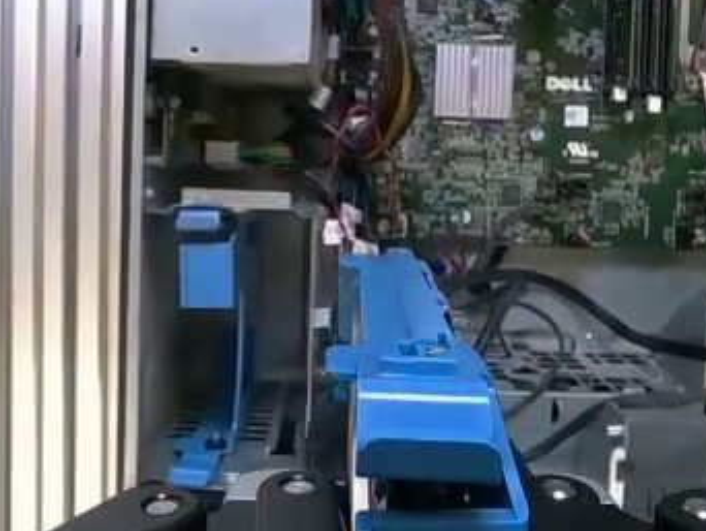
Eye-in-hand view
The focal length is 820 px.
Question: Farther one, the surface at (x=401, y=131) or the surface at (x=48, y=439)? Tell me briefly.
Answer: I'd go with the surface at (x=48, y=439).

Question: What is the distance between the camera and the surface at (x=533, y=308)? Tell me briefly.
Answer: Somewhere near 0.498m.

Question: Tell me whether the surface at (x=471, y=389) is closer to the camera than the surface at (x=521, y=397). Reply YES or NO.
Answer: YES.

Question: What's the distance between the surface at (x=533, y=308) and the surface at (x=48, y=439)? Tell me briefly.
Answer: roughly 0.309m

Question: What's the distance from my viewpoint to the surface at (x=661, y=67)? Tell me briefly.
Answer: 0.464m.

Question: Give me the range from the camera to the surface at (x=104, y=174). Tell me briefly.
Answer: Roughly 0.499m.

